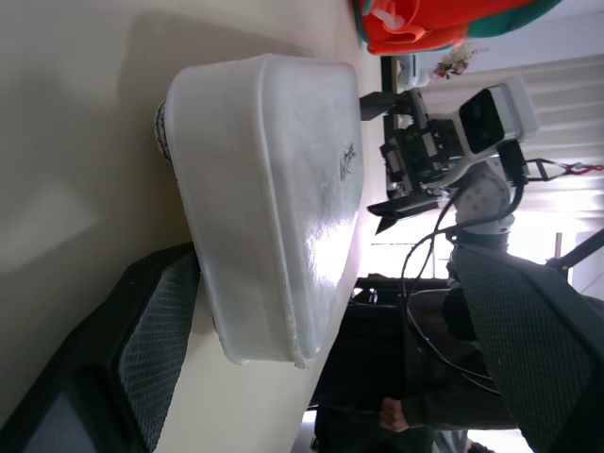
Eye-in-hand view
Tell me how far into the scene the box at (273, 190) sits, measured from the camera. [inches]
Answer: About 2.9 inches from the camera.
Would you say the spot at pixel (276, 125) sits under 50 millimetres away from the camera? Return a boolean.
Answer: false
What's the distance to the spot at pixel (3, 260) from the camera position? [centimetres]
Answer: Somewhere near 6.4 centimetres.
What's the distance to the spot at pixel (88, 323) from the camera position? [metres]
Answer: The camera is 0.061 metres from the spot at pixel (88, 323).
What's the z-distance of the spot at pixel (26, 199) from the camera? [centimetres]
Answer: It's 6.6 centimetres away.
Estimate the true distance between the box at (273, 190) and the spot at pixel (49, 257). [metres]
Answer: Around 0.045 metres.
